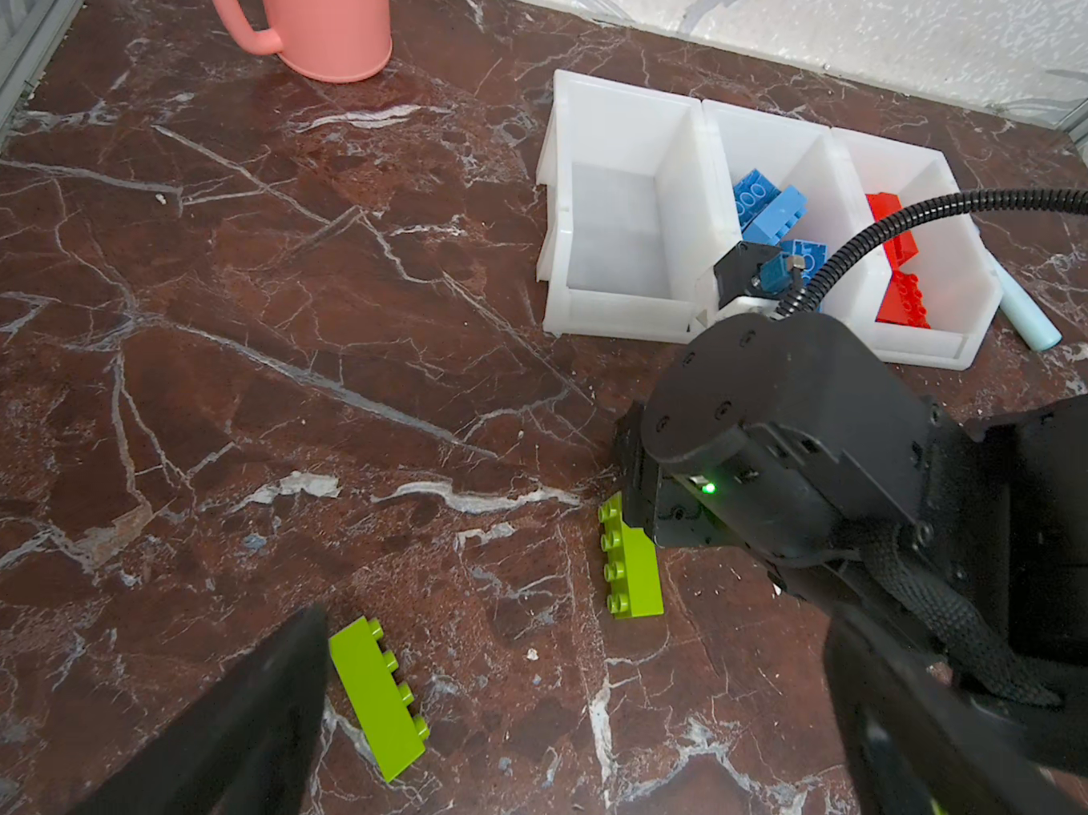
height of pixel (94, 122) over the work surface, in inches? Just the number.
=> 0.0
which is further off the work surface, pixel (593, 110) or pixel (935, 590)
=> pixel (935, 590)
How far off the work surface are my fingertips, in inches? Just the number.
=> 9.4
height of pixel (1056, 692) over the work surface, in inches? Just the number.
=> 8.7
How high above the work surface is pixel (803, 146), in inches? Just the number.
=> 2.5
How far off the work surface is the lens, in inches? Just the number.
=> 13.5
